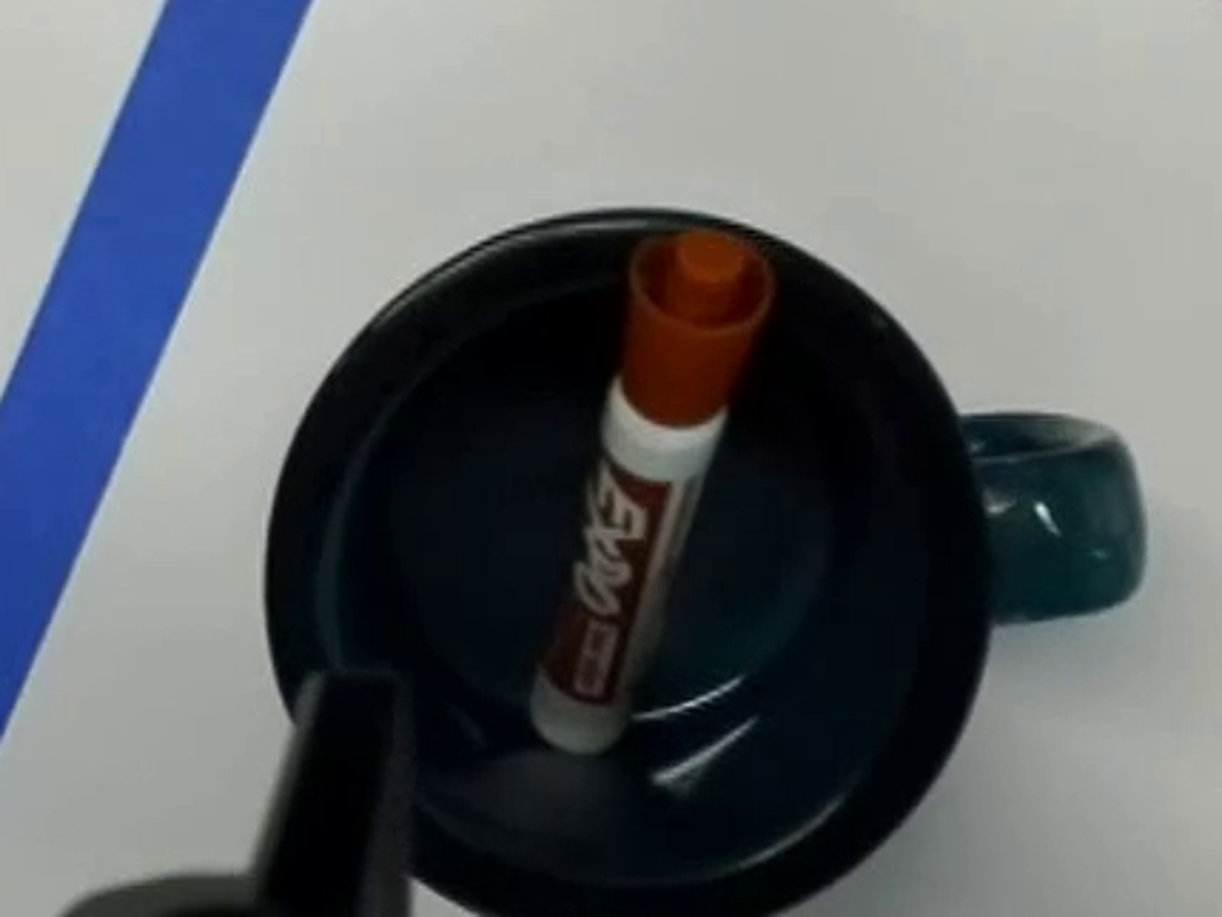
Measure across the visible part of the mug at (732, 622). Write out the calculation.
Physical size ≈ 10.3 cm
Endpoints: (402, 293), (912, 802)
Size in the image = √((912 - 402)² + (802 - 293)²) = 721 px
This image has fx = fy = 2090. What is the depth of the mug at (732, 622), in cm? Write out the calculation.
Distance = focal length · physical size / size in the image = 2090 · 10.3 / 721 = 29.9 cm
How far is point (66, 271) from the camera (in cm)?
37.8
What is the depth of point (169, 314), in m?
0.379
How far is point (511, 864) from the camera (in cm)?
31.2
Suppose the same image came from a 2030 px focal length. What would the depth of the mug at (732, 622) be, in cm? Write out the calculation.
Distance = focal length · physical size / size in the image = 2030 · 10.3 / 721 = 29.0 cm
